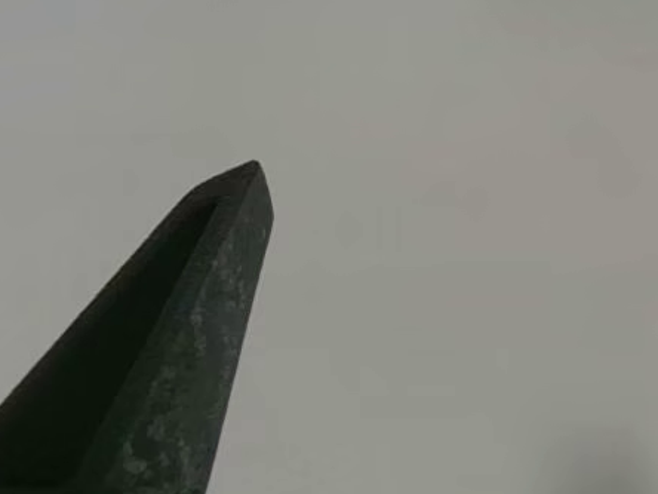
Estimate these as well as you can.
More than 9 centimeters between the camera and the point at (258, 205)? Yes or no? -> yes
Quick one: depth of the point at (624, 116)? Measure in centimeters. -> 27.4 centimeters
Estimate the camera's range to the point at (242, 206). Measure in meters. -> 0.116 meters
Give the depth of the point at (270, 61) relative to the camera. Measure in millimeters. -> 326 millimeters
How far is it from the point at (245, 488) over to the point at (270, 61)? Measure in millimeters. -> 161 millimeters
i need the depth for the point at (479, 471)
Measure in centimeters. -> 20.0 centimeters
